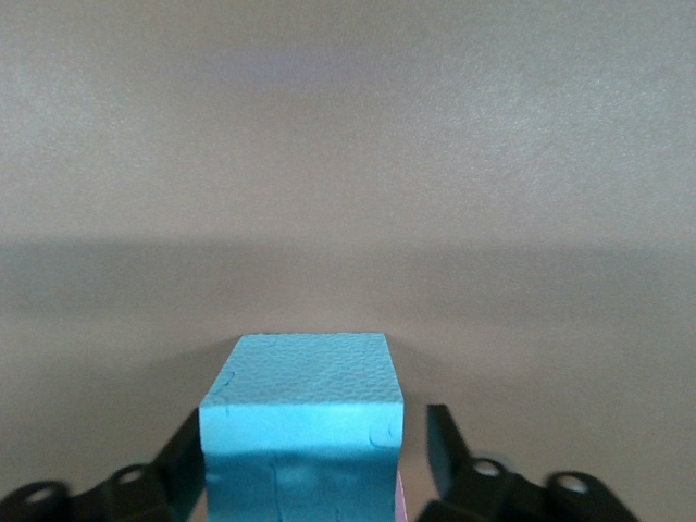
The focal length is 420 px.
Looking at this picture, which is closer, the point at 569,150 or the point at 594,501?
the point at 594,501

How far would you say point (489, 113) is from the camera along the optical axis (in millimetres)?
162

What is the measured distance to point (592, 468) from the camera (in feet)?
0.62

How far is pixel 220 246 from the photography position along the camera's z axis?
0.561 feet

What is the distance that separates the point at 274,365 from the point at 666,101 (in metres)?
0.18

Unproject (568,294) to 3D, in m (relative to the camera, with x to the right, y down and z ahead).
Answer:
(0.091, 0.013, 0.175)

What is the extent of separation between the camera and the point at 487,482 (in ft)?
0.34

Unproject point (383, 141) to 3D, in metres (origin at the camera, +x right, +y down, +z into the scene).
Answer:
(0.013, -0.047, 0.165)

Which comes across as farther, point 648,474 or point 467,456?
point 648,474

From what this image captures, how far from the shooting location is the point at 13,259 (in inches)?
6.74

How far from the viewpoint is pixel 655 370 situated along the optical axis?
181 mm

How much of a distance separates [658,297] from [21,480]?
289 mm

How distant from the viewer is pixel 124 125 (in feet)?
0.54

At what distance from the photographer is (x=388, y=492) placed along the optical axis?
123 millimetres

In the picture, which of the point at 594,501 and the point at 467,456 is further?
the point at 467,456

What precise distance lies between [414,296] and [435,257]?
0.060 ft

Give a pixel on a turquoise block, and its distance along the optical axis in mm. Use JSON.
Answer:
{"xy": [305, 419], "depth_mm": 115}

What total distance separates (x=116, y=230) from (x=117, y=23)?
78 millimetres
